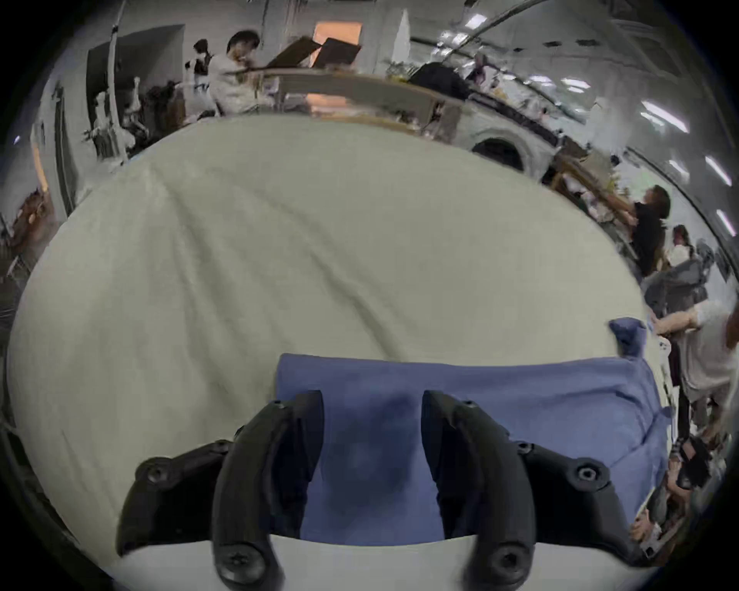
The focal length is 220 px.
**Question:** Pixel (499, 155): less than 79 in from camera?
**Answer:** yes

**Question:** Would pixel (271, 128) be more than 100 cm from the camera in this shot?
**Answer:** no

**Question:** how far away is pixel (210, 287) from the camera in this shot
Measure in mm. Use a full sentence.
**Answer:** From the viewpoint of this photo, pixel (210, 287) is 144 mm away.

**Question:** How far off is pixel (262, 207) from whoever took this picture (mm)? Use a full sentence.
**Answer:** The estimated depth of pixel (262, 207) from the camera is 209 mm.

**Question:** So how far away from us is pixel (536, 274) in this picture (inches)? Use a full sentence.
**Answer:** Looking through the camera, pixel (536, 274) is about 9.4 in away.

